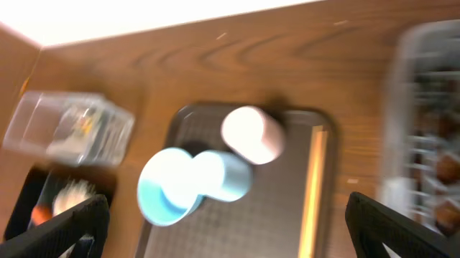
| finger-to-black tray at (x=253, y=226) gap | 279 mm |
